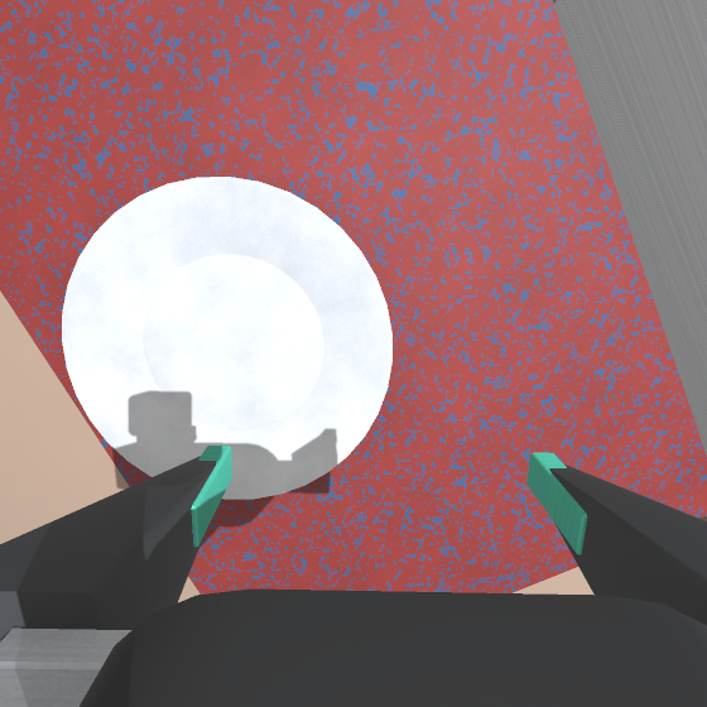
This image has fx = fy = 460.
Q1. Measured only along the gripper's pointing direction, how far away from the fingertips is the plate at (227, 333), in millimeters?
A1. ~211 millimeters.

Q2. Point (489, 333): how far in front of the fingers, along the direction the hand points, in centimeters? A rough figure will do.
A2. ~21 centimeters.

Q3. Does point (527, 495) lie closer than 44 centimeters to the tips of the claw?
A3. Yes.

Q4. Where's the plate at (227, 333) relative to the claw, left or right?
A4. Left.

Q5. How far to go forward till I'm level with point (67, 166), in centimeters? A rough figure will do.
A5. ~22 centimeters.

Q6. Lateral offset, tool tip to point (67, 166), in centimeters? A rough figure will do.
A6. 20 centimeters to the left.

